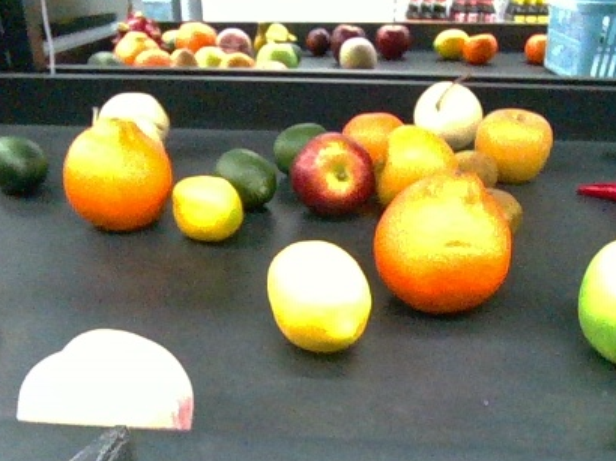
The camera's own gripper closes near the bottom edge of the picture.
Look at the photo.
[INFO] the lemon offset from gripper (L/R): 1.3 cm left
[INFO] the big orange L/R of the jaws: right
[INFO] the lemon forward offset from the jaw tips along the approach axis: 24.9 cm
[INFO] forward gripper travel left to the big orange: 29.5 cm
